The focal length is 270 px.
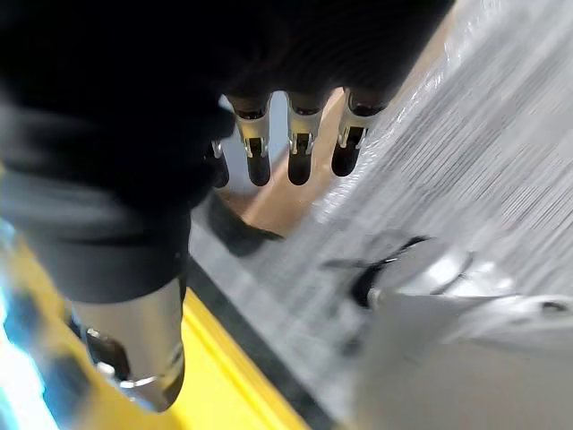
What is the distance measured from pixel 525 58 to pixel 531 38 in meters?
0.040

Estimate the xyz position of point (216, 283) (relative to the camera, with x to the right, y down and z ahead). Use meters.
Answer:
(-0.148, 0.137, 0.644)

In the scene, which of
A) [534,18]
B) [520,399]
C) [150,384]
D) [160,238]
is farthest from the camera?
[534,18]

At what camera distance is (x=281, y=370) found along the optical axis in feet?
1.790

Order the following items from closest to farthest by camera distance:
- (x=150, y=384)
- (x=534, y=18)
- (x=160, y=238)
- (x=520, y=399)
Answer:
1. (x=160, y=238)
2. (x=150, y=384)
3. (x=520, y=399)
4. (x=534, y=18)

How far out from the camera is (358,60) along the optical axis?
2.48 inches

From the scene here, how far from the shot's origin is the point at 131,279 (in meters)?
0.064

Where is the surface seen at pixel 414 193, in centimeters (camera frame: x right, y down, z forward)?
(25.7, -6.0, 50.8)

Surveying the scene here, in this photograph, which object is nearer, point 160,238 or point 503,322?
point 160,238

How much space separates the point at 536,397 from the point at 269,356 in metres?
0.501

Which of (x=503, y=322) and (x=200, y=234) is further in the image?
(x=200, y=234)

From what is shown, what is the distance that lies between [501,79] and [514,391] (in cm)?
57.4

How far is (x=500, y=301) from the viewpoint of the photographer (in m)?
0.174

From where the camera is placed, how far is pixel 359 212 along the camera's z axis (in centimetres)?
54.0

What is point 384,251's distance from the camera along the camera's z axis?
19.98 inches

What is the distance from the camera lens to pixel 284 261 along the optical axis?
1.912ft

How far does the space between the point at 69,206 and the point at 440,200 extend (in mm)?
554

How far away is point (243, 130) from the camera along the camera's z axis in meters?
0.128

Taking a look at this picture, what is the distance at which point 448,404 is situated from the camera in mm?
137

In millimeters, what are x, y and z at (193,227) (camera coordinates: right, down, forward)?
(-219, 5, 702)

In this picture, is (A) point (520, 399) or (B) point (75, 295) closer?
(B) point (75, 295)

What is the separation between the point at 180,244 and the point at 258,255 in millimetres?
544

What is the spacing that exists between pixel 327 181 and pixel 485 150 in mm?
283
